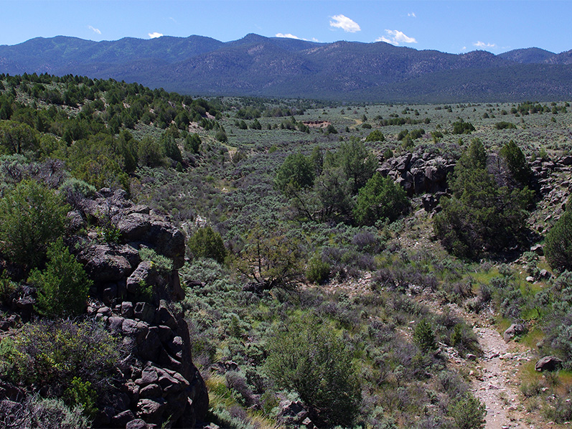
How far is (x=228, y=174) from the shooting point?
1521 inches

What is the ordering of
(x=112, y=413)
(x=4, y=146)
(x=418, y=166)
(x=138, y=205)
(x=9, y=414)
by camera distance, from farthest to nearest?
(x=418, y=166) > (x=4, y=146) > (x=138, y=205) > (x=112, y=413) > (x=9, y=414)

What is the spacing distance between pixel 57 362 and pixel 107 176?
45.6ft

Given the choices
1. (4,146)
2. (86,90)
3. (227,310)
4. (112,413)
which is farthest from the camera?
(86,90)

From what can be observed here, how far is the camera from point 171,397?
5301 millimetres

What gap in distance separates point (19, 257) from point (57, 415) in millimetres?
3061

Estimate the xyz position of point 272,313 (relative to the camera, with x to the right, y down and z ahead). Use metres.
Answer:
(-0.51, 3.67, 13.54)

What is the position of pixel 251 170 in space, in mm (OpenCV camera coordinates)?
(-3676, -4716, 38839)

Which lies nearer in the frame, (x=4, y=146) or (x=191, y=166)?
(x=4, y=146)

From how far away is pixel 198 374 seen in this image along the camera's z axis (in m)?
6.44

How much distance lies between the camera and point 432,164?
24.7 meters

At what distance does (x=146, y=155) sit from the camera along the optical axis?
36.4 m

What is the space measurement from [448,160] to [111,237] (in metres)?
22.7

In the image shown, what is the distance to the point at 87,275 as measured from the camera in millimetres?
6301

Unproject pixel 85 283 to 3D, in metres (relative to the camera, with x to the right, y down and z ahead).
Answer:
(-3.29, 1.12, 5.98)

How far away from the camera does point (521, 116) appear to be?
49993 millimetres

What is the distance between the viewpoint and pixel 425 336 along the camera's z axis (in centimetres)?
1172

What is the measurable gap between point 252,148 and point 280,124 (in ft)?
84.1

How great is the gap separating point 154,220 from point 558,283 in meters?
14.1

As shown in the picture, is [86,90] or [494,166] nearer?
[494,166]

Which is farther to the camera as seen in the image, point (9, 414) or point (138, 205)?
point (138, 205)

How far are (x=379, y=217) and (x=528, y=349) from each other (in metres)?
13.2

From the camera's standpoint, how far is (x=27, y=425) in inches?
155
